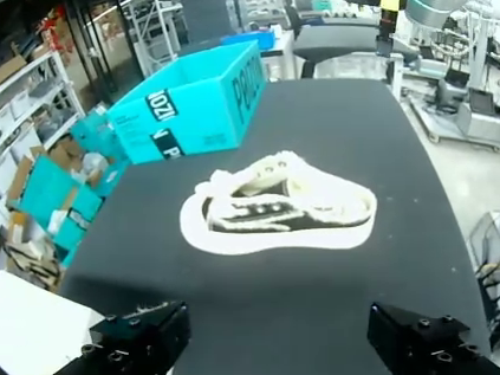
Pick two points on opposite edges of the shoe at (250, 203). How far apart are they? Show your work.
Actual size ≈ 25.8 cm
Edges: (182, 207), (375, 196)
Apparent size = √((375 − 182)² + (207 − 196)²) = 193 px
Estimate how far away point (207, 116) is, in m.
0.433
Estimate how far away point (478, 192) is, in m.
1.215
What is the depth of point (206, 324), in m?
0.272
